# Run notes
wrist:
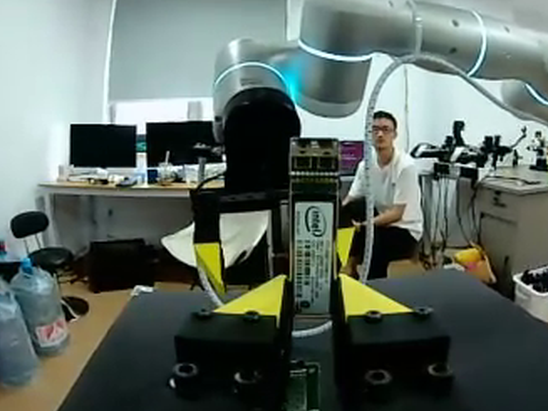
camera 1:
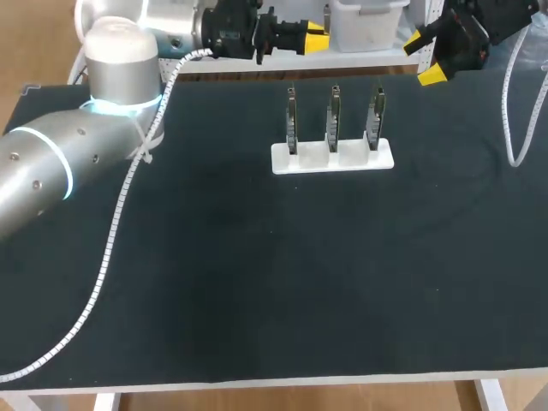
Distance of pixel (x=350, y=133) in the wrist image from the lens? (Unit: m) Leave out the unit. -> 3.03
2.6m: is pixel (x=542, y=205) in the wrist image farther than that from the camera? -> no
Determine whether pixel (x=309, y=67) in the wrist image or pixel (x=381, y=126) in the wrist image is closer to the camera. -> pixel (x=309, y=67) in the wrist image
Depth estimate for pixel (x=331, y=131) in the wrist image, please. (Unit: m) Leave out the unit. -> 3.02
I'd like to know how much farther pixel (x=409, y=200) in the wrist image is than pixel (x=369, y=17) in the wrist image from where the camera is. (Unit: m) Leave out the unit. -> 1.64
